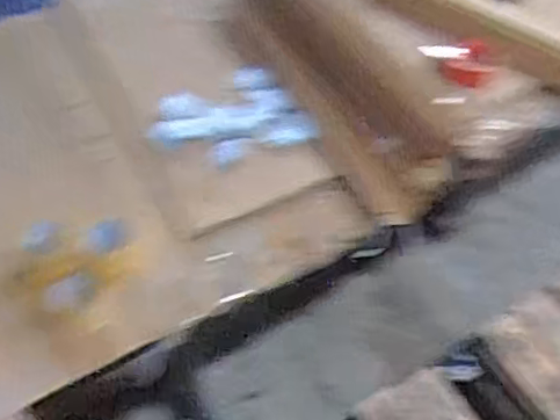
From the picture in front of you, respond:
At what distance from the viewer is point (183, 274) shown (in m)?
1.27

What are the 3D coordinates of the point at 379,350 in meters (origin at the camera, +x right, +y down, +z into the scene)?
(0.289, 0.408, 2.004)

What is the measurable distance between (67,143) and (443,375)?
2.821ft

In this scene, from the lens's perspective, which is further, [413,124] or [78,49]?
[78,49]

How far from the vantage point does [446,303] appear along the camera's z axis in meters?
2.15

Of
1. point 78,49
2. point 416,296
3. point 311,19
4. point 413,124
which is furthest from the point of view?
point 416,296

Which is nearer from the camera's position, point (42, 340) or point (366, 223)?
point (42, 340)

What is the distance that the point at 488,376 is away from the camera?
1.38 m

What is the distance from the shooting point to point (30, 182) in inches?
47.47

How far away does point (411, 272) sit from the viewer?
2090mm

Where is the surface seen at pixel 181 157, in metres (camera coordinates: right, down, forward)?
(-0.196, -0.105, 1.377)

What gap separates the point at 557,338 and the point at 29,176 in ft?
3.44

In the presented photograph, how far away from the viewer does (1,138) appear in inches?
47.25

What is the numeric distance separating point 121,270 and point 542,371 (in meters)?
0.84

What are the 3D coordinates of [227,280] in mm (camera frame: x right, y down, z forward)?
(-97, 131, 1290)

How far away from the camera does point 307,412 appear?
6.480 ft

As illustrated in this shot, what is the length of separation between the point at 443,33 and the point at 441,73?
118 mm

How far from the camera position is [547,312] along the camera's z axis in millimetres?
1390

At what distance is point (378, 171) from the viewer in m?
1.34

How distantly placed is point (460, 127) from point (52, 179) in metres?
0.80

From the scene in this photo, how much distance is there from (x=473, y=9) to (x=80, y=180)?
919mm

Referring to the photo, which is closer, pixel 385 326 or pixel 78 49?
pixel 78 49

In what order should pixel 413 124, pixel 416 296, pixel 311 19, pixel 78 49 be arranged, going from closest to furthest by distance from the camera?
pixel 413 124 → pixel 78 49 → pixel 311 19 → pixel 416 296
